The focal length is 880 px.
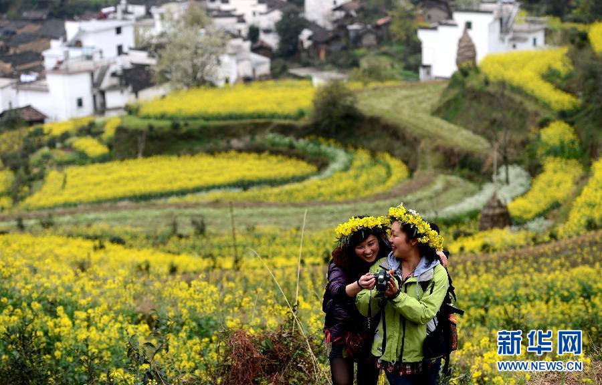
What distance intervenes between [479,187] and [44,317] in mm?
20564

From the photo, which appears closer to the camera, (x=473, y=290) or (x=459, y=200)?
(x=473, y=290)

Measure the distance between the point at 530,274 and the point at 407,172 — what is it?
711 inches

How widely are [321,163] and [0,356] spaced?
2828 cm

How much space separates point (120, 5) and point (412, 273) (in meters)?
72.0

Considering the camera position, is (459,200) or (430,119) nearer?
(459,200)

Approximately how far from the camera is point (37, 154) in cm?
4616

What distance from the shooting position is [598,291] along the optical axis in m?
14.8

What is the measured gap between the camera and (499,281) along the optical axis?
16203 millimetres

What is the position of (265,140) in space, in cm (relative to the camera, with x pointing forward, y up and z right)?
(4188, 250, -167)

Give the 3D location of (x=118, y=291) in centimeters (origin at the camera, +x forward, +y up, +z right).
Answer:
(1423, -160, -295)

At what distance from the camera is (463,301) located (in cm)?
1487

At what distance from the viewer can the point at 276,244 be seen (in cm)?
2366

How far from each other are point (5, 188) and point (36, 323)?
29.9m

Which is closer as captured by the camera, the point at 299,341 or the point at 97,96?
the point at 299,341

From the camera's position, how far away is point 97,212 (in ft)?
100

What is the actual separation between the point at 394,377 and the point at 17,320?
579 cm

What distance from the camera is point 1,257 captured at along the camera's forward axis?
51.4 ft

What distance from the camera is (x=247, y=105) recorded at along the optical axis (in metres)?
46.2

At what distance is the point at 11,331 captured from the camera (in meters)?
10.2

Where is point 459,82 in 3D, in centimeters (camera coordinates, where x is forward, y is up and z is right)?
(3972, 498, 718)

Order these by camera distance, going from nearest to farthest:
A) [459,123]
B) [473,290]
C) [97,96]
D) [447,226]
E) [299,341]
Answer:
[299,341], [473,290], [447,226], [459,123], [97,96]

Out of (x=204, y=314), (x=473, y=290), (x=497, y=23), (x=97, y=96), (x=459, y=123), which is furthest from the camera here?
(x=97, y=96)
